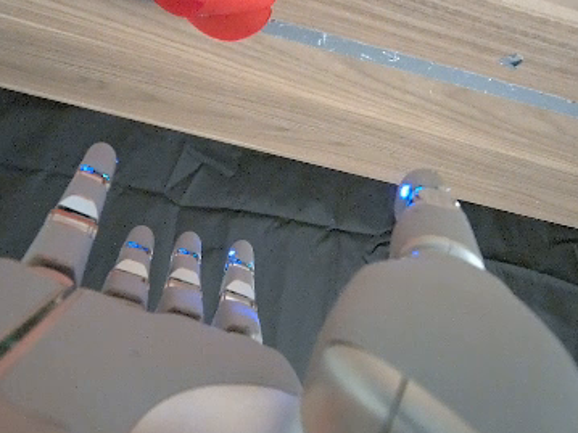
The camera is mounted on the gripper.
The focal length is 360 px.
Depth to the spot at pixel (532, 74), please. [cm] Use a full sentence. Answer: The range from the camera to the spot at pixel (532, 74) is 30.7 centimetres.
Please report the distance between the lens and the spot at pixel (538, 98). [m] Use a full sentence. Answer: Looking through the camera, the spot at pixel (538, 98) is about 0.336 metres away.
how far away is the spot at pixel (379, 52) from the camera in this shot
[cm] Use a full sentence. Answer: The spot at pixel (379, 52) lies at roughly 30.3 centimetres from the camera.
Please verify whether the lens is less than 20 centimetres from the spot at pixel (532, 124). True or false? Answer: False.
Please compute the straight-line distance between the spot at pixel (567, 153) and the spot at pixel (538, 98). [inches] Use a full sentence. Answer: A string stretched from the spot at pixel (567, 153) to the spot at pixel (538, 98) would measure 5.0 inches.
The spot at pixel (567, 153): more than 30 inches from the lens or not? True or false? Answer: False.
